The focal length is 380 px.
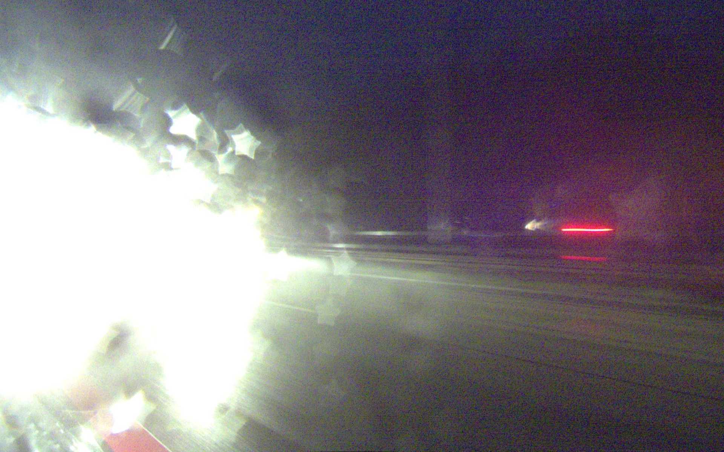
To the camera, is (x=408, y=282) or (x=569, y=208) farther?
(x=569, y=208)

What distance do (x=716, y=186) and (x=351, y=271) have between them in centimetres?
4764

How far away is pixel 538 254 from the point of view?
9332 mm

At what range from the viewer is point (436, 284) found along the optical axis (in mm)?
10191

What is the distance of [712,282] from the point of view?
7.28 metres

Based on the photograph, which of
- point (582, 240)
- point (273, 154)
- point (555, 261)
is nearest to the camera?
point (555, 261)

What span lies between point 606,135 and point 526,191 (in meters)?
9.09

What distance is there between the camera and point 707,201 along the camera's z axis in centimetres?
4025

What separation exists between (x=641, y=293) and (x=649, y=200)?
4278 centimetres

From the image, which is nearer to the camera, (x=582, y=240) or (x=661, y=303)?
(x=661, y=303)

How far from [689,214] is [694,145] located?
15437 millimetres

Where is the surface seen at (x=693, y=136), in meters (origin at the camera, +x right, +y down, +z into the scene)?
(42.95, -10.99, 47.94)

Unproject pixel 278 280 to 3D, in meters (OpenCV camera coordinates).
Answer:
(-2.37, 1.65, 11.47)

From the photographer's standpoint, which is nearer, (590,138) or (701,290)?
(701,290)

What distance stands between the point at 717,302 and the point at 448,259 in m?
5.55

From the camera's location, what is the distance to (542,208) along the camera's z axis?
1591 inches

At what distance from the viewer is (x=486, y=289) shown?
928cm

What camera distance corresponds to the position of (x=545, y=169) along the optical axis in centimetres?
4587

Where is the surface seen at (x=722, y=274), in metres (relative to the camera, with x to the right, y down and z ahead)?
(6.80, 0.90, 6.99)

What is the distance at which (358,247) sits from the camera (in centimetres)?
1324

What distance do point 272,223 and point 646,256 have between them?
4988 centimetres

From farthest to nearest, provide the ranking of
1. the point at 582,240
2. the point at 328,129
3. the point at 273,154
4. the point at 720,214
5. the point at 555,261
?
the point at 273,154, the point at 720,214, the point at 582,240, the point at 555,261, the point at 328,129

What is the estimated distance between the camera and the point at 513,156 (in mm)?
45680
